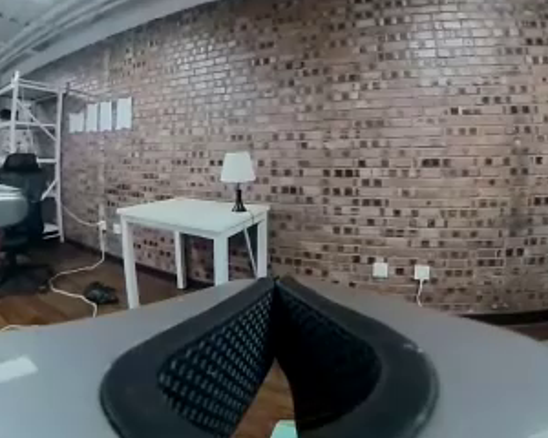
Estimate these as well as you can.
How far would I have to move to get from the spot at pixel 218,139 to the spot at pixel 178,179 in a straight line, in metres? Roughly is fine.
0.49m
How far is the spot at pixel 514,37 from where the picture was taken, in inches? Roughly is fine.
43in
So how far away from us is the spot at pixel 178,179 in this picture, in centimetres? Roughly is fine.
213cm
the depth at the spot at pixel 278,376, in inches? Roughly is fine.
54in
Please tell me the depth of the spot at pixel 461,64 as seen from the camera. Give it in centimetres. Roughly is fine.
126cm
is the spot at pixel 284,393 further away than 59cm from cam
yes
